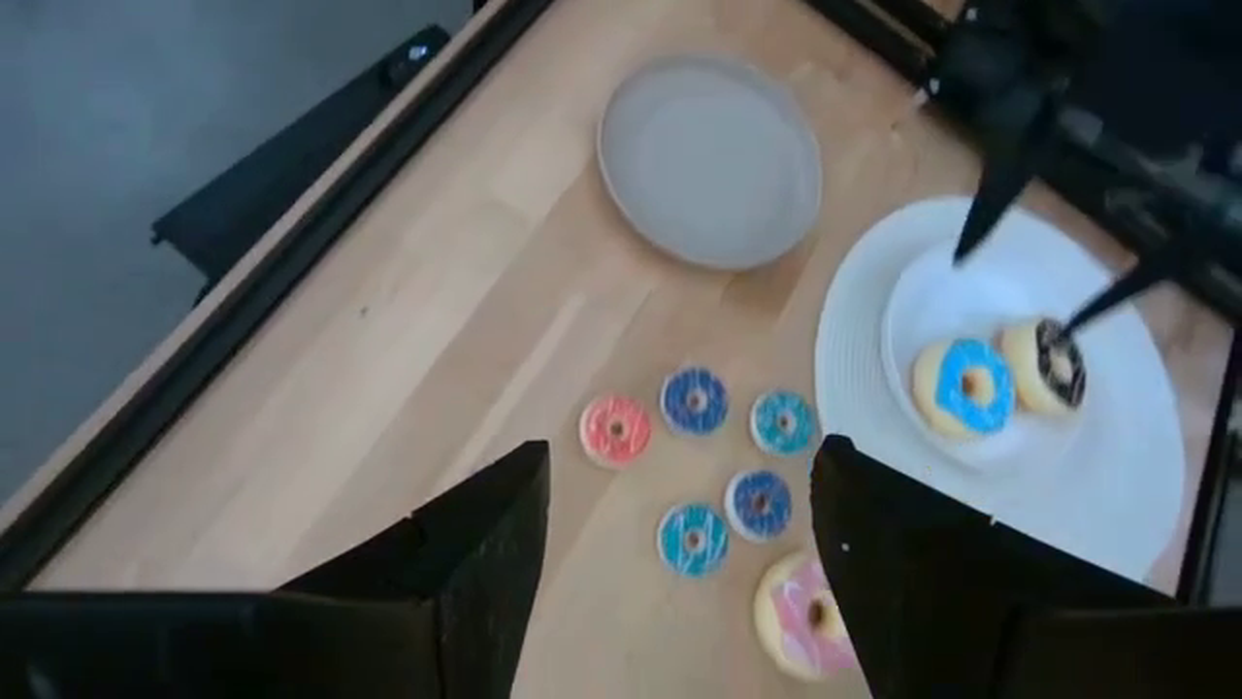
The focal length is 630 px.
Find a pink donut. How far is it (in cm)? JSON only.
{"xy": [614, 426], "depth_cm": 42.5}
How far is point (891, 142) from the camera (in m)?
0.573
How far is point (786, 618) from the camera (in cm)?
40.6
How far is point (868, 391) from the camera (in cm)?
48.9
